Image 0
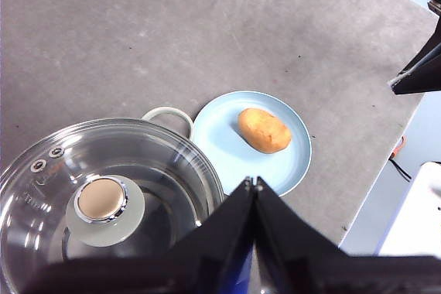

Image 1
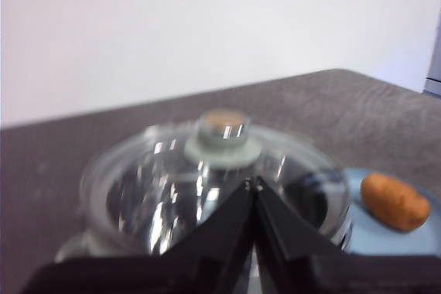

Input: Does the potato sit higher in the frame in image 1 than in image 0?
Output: no
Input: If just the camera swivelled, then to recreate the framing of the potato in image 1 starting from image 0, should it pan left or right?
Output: left
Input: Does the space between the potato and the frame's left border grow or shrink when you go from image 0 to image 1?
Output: grow
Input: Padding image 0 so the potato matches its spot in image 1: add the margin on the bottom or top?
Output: top
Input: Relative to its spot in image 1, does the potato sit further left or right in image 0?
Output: left
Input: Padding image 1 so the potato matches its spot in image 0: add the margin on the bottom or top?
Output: bottom
